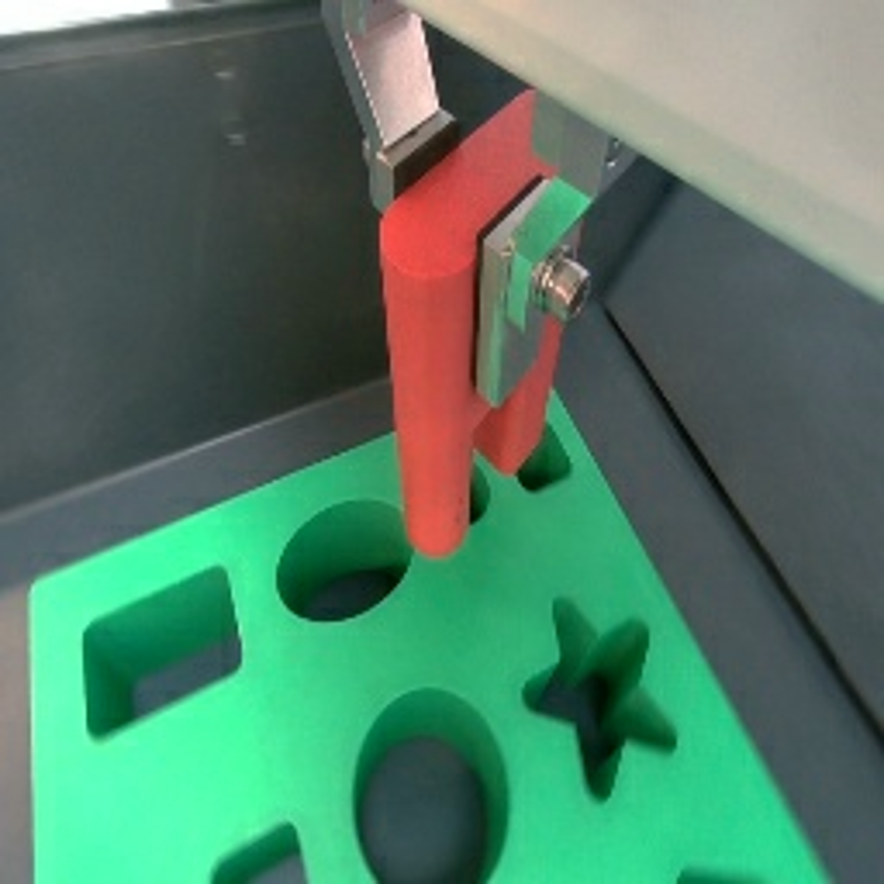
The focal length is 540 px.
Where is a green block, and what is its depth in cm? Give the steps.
Pixel: (550, 595)
Edge pixels: (32, 644), (692, 644)
Apparent size = 692 - 32 = 660 px
Physical size ≈ 24.7 cm
Distance = focal length * physical size / apparent size = 540 * 24.7 / 660 = 20.2 cm
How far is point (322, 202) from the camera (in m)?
0.26
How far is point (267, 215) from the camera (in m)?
0.25
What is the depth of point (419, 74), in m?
0.12
